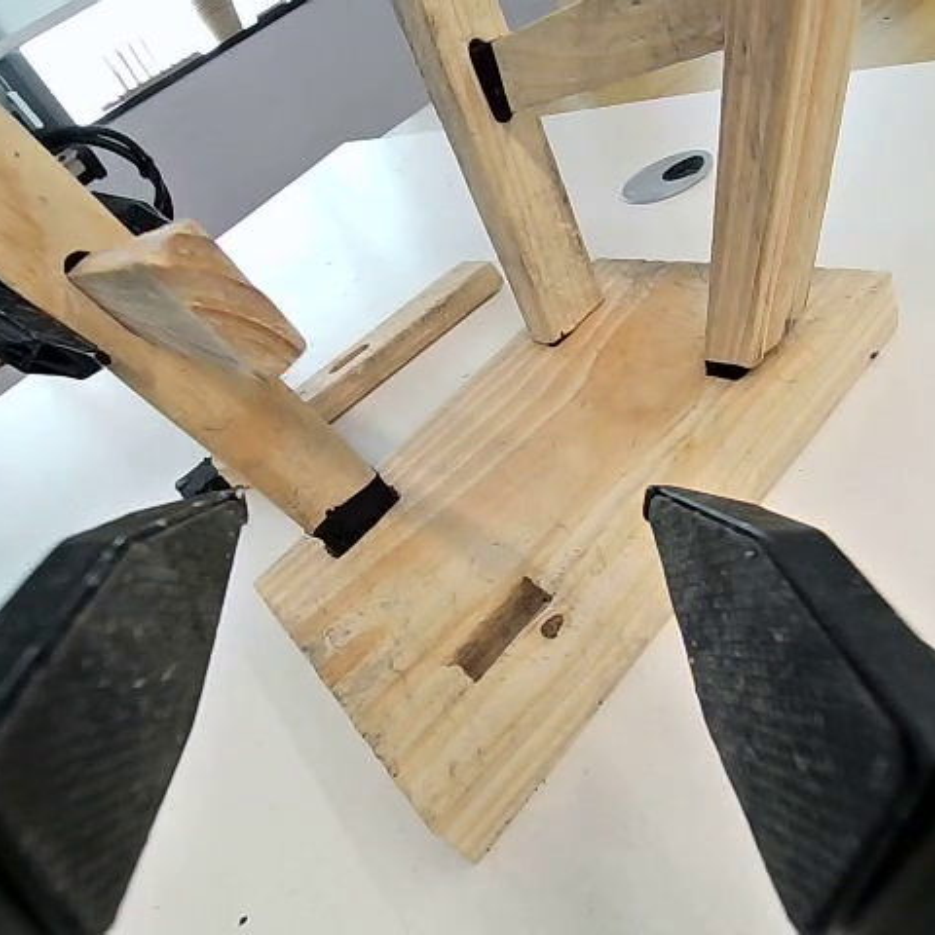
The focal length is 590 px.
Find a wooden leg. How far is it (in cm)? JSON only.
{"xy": [785, 59], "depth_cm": 14.5}
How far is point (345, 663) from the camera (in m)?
0.199
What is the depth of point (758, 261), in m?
0.179
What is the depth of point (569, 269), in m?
0.262
